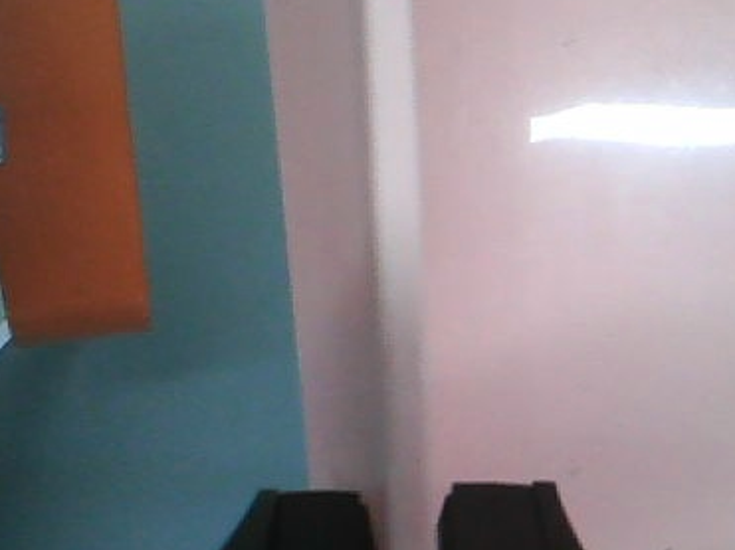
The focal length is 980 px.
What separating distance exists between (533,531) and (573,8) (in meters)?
0.131

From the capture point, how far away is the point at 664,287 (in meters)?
0.188

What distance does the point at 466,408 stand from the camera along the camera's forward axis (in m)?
0.192

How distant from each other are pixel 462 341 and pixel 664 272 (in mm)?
42

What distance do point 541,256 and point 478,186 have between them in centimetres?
1.9

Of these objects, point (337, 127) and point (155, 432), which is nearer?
point (337, 127)

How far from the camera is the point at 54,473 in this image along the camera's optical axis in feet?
3.564

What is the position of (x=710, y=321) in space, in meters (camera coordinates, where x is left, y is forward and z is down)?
(-0.067, 0.190, 0.009)

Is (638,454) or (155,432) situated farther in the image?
(155,432)

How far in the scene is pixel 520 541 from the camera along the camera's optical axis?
0.093 meters

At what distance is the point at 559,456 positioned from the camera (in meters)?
0.181

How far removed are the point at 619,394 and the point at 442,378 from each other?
3.5 centimetres

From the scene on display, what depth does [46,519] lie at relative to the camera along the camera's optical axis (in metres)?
1.085

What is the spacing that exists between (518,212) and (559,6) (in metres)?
0.043

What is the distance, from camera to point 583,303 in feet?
0.607

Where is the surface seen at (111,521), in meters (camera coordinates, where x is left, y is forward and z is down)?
(0.281, 1.085, 0.272)

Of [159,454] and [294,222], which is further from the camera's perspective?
[159,454]

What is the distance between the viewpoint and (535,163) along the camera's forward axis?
0.193 meters

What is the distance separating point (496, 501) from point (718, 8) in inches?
5.38

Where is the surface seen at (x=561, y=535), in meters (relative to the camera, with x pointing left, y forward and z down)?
(-0.019, 0.096, 0.026)

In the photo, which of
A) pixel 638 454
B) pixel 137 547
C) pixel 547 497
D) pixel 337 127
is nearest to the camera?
pixel 547 497

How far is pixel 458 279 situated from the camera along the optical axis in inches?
7.61

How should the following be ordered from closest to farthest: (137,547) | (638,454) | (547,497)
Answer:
(547,497)
(638,454)
(137,547)
